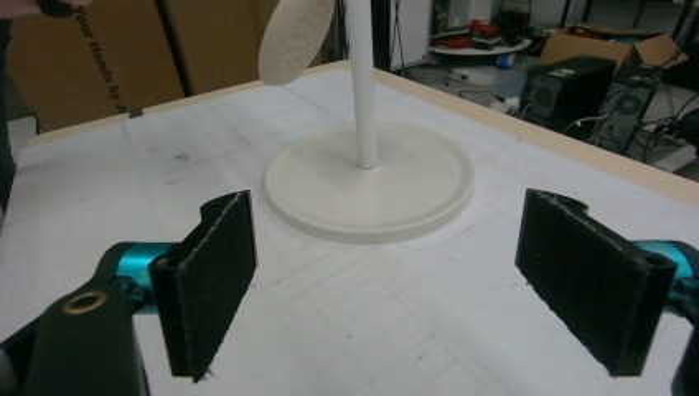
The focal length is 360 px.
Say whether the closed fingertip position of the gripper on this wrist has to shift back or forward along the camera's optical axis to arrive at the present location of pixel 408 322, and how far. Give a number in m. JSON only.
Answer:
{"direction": "forward", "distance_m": 0.114}

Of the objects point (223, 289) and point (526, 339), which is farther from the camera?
point (526, 339)

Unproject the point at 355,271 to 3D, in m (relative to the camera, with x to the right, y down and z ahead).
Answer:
(0.005, 0.054, 0.264)

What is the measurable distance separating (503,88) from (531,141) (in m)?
2.520

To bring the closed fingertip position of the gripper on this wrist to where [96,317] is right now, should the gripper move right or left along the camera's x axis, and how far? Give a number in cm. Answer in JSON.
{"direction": "left", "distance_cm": 4.9}

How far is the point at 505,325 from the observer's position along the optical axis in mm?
220

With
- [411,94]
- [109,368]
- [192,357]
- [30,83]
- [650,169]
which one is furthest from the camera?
[30,83]

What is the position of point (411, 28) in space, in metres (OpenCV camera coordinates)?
(0.471, -1.273, 2.698)

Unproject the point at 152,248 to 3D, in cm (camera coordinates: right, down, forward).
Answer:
(-4.3, 1.1, 7.7)

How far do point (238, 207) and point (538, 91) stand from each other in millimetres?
1922

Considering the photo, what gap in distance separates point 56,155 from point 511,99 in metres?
2.338

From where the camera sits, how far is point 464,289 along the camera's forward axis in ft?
0.803

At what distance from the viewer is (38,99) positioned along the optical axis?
1.496m

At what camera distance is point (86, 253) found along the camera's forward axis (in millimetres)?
298

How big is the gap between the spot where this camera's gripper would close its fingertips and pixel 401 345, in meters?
0.132

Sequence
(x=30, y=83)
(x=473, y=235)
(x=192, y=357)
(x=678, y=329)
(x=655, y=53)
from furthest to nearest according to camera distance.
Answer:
(x=655, y=53), (x=30, y=83), (x=473, y=235), (x=678, y=329), (x=192, y=357)

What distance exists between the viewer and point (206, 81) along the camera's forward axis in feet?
6.111

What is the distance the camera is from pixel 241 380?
202 millimetres

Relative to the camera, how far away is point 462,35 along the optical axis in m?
3.079

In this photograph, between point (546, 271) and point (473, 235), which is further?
point (473, 235)

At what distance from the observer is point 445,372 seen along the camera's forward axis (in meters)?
0.199

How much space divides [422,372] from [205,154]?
1.139 feet

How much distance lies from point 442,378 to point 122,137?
492 millimetres

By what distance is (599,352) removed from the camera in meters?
0.072

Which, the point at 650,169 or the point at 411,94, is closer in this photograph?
the point at 650,169

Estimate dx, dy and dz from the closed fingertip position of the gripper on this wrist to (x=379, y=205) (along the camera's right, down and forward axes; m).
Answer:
(0.018, 0.000, 0.197)

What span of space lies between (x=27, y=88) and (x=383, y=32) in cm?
168.5
